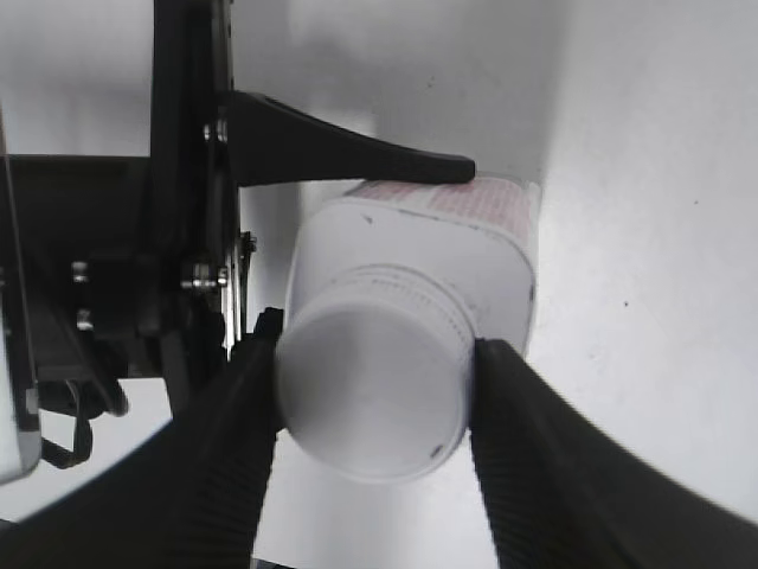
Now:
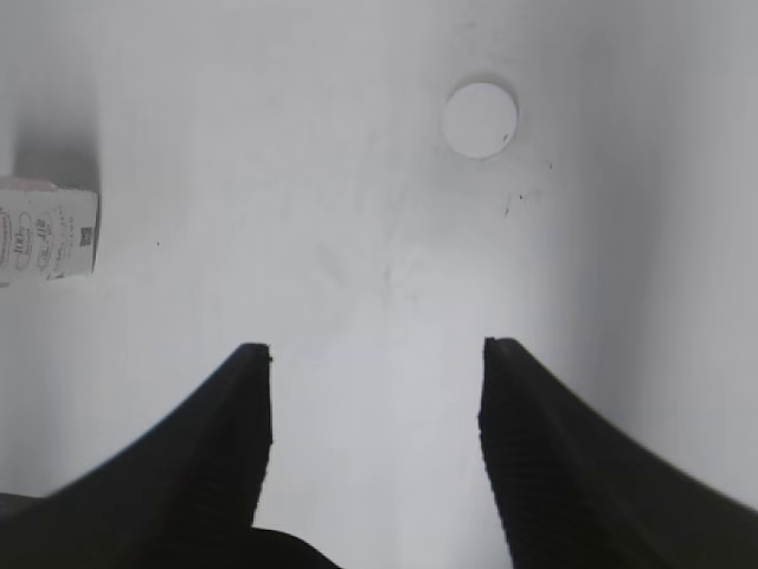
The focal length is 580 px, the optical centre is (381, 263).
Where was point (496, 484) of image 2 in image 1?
on the gripper
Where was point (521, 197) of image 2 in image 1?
out of view
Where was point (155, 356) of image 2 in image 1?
hidden
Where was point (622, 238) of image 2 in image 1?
out of view
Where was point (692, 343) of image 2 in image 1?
out of view
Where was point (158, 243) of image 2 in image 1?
[634, 276]
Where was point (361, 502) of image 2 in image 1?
out of view
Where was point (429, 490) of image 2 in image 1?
out of view
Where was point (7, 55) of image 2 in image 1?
out of view
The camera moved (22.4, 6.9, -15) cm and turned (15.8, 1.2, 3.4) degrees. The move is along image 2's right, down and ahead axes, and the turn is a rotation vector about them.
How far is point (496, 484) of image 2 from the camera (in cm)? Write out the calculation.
Same point in image 1: it moves with the camera, so can't triangulate
Estimated depth: about 11.1 cm
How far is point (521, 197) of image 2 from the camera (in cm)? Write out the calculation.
Same point in image 1: out of view, so can't triangulate
Estimated depth: about 30.9 cm
